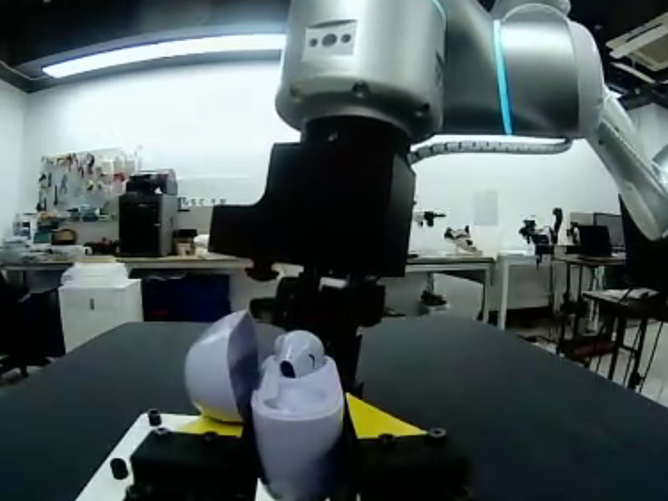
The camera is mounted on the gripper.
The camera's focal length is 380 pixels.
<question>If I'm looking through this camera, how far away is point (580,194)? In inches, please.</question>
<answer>132.7 inches</answer>
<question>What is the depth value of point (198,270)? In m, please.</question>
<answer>2.814 meters</answer>
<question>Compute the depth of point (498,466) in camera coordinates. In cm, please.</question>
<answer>22.7 centimeters</answer>
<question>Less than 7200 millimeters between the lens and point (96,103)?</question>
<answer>yes</answer>
